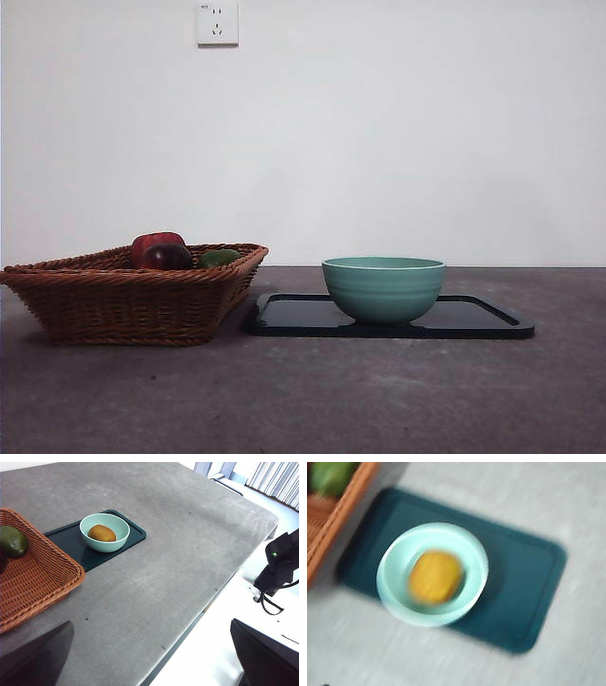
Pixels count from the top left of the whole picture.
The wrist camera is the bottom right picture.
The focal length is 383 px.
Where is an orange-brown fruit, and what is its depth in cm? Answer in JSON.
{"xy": [435, 577], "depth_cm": 44.0}
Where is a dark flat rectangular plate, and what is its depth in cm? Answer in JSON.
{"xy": [523, 583], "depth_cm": 48.3}
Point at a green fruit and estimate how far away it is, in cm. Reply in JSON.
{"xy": [333, 468], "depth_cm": 47.7}
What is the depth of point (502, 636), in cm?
46.2
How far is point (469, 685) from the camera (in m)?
0.447
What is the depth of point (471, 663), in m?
0.456
